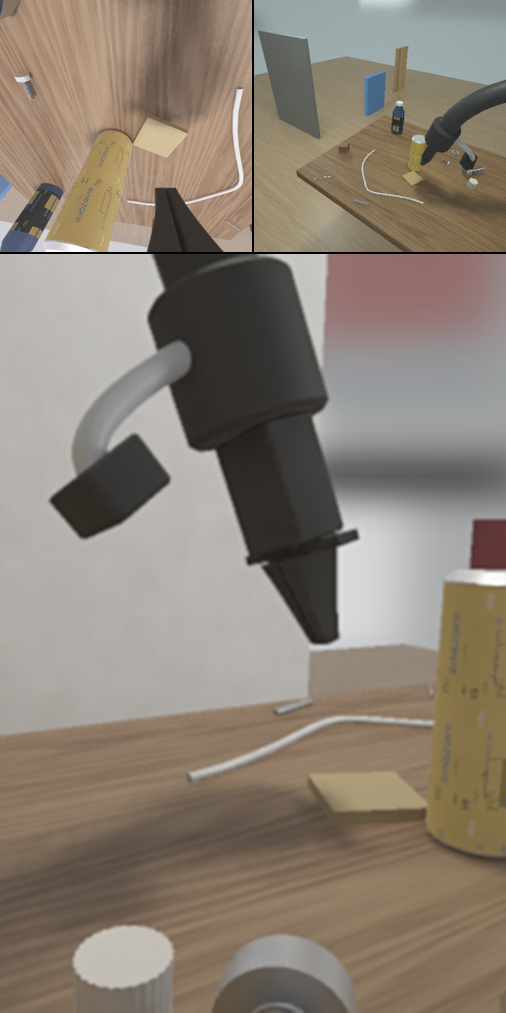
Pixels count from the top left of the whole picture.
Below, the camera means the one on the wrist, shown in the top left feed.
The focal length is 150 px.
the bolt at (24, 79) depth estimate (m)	0.178
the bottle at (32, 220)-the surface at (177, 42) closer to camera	surface at (177, 42)
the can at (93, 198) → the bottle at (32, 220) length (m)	0.255
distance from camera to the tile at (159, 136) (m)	0.194
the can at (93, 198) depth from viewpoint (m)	0.140
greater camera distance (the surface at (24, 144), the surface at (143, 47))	surface at (24, 144)
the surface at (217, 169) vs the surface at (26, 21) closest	surface at (26, 21)
